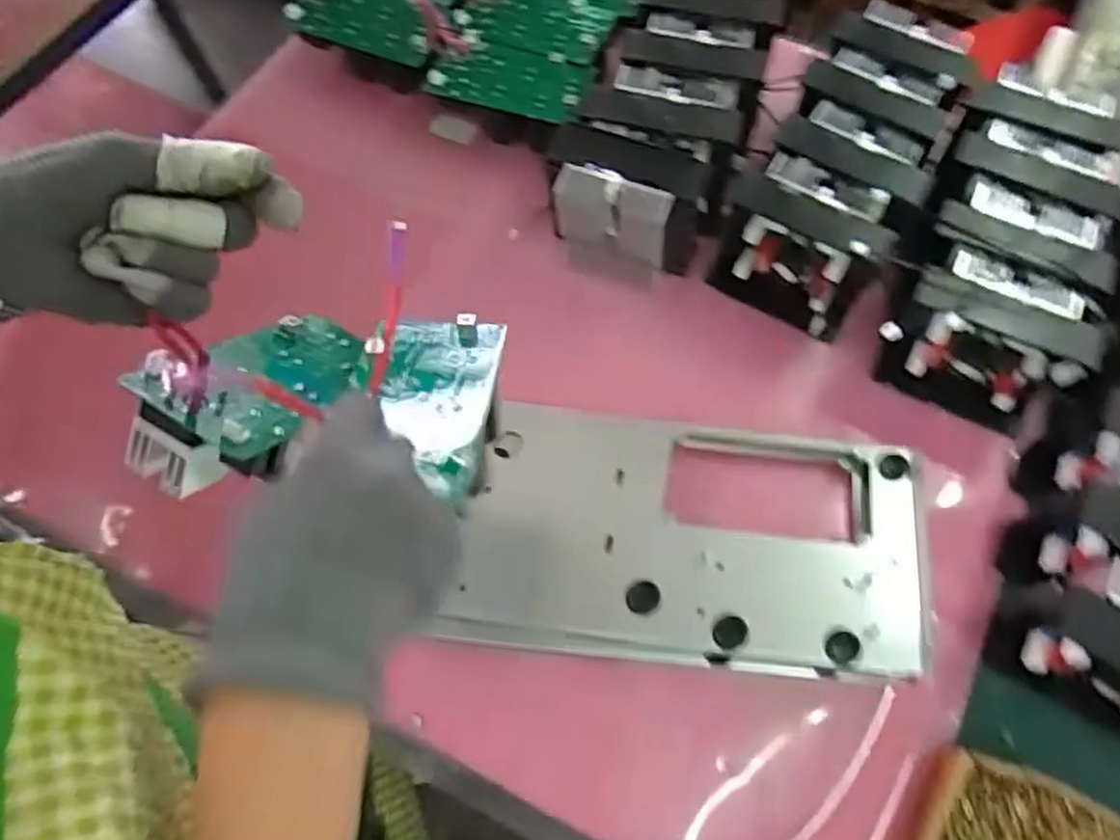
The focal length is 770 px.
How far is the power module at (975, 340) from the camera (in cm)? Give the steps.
Edges: (877, 350), (1104, 349)
Real span ≈ 19.0 cm
Span in pixels = sqrt((1104 - 877)^2 + (350 - 349)^2) = 227 px
Distance = focal length * real span / span in pixels = 770 * 19.0 / 227 = 64.4 cm
